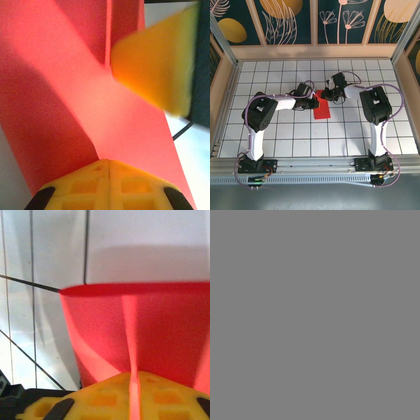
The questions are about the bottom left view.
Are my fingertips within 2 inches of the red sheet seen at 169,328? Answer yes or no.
Yes
